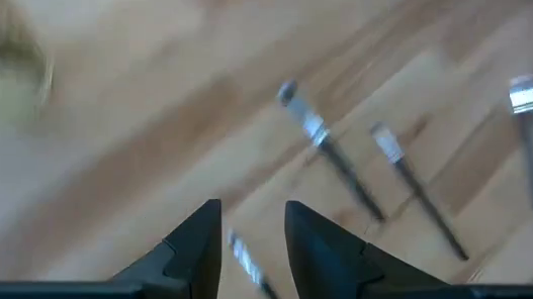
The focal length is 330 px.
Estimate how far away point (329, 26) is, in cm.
29.2
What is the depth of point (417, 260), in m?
0.274
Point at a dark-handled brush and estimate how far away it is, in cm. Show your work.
Pixel: (313, 123)
Edges: (282, 84), (381, 220)
Apparent span = √((381 - 282)² + (220 - 84)²) = 168 px
Physical span ≈ 14.0 cm
Distance = focal length · physical span / apparent span = 330 · 14.0 / 168 = 27.5 cm
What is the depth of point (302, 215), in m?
0.092
